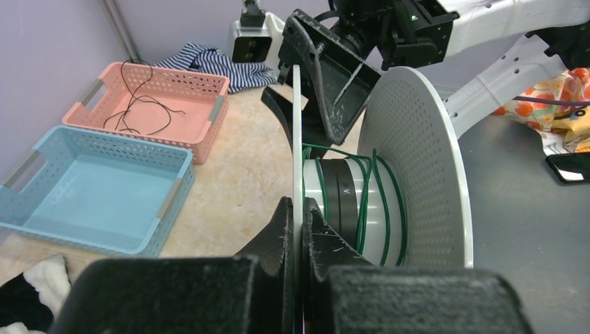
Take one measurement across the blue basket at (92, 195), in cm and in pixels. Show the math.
True size ~ 29.7 cm
Opposite edges: (12, 175), (180, 208)
Size in pixels = sqrt((180 - 12)**2 + (208 - 175)**2) = 171 px
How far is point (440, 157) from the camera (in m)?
0.127
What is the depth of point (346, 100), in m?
0.264
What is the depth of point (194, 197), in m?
0.608
